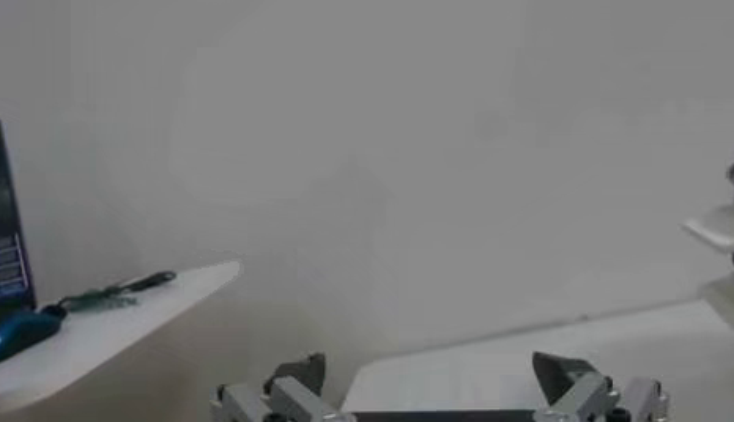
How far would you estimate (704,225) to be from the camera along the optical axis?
0.374 metres

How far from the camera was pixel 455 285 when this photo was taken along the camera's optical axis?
0.736 metres

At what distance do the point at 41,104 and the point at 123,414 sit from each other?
1.706 ft

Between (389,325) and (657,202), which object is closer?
(657,202)

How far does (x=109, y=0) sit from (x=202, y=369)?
567 mm

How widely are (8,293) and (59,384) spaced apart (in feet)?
1.177

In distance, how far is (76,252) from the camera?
2.812 ft

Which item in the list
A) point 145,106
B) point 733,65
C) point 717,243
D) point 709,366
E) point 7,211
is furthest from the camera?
point 145,106

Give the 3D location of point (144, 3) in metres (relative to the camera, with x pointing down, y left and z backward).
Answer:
(-0.290, 0.312, -0.764)

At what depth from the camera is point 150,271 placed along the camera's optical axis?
0.831 metres

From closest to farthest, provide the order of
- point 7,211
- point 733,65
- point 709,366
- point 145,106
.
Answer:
point 709,366 → point 733,65 → point 7,211 → point 145,106

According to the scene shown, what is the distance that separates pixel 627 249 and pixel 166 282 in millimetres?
605

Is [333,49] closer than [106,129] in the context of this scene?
Yes

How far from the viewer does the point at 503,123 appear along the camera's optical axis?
2.259ft

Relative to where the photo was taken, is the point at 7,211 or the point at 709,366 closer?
the point at 709,366

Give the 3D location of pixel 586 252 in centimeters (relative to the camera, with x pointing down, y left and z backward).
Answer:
(5.7, -30.3, -69.2)

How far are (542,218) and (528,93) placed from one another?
167 mm

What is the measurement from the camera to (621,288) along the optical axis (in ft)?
2.263

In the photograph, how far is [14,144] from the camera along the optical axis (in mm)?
846

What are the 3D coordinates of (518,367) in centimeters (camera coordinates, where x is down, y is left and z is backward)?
(19.3, -18.8, -61.8)

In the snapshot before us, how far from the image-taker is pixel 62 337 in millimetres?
504

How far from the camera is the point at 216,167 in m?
0.781

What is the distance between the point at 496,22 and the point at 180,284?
0.515 meters
